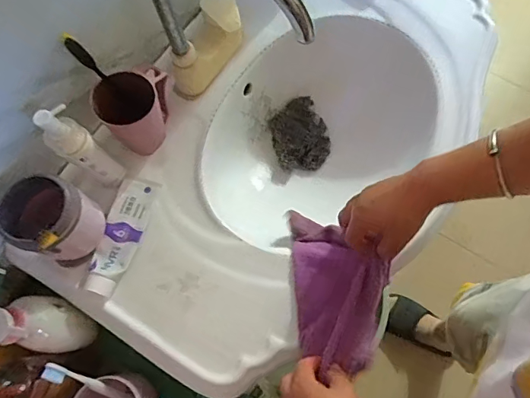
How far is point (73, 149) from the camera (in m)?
0.54
